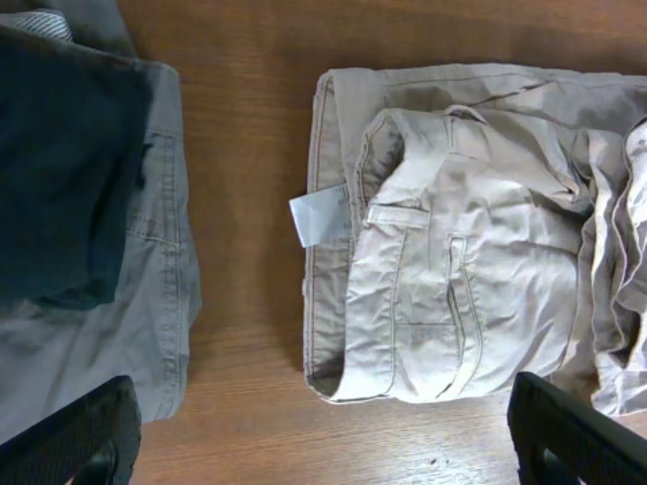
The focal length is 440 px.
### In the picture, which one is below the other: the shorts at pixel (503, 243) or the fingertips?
The fingertips.

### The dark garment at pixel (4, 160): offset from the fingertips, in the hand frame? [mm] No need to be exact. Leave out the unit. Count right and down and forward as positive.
(-150, -18, +127)

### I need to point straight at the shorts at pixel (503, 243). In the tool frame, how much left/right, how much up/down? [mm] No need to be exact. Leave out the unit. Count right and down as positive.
(+138, +78)

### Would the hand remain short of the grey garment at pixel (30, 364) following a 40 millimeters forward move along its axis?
Yep.

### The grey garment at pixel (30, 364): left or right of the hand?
left

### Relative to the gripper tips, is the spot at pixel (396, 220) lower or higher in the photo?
Higher.

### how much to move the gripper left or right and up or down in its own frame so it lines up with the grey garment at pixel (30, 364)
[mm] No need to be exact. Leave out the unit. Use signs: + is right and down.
(-157, +87)

